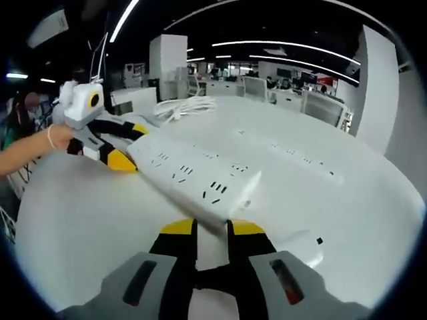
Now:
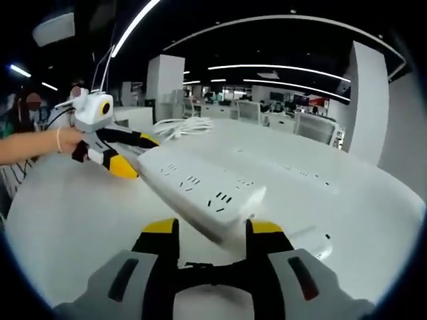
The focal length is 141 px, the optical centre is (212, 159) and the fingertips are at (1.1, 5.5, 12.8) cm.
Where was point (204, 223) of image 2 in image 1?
[201, 216]
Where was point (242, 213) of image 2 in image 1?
[238, 203]
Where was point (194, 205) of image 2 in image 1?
[189, 197]
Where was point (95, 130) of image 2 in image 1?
[85, 124]
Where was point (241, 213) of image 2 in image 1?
[238, 203]
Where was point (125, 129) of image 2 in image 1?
[118, 120]
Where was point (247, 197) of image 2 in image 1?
[243, 186]
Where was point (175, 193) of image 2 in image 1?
[168, 185]
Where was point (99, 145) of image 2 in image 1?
[93, 140]
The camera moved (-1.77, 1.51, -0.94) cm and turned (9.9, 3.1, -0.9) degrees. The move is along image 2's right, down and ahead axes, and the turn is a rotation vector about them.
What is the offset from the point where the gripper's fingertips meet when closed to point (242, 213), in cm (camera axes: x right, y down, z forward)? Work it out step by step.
Same point in image 1: (238, 203)
Lens distortion: too large to triangulate
Depth by eye: about 13.5 cm
Right of the camera: about 3.1 cm
Down from the camera: about 5.5 cm
Offset = (right, down, depth) - fingertips = (3.1, 5.5, 13.5) - (1.1, 5.5, 12.8) = (2.0, 0.0, 0.7) cm
Would the fingertips close on that exact spot? maybe
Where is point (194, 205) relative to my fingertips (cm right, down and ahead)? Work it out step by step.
Same point in image 1: (189, 197)
Lens distortion: small
Without the rotation = (189, 197) rotated by (-9.9, -3.1, 0.9) degrees = (178, 225)
Disparity in y = 225 - 205 = 20 px
Pixels from centre = 225 - 159 = 66 px
Depth = (focal length * move down - pixels from centre * move ahead) / disparity = (141 * 1.51 - 66 * (-0.94)) / 20 = (212.91 - (-62.04)) / 20 = 274.95 / 20 = 13.7 cm
Right of the camera: about -1.8 cm
Down from the camera: about 4.7 cm
Offset = (right, down, depth) - fingertips = (-1.8, 4.7, 13.7) - (1.1, 5.5, 12.8) = (-2.9, -0.8, 0.9) cm
Would the fingertips close on that exact spot? maybe
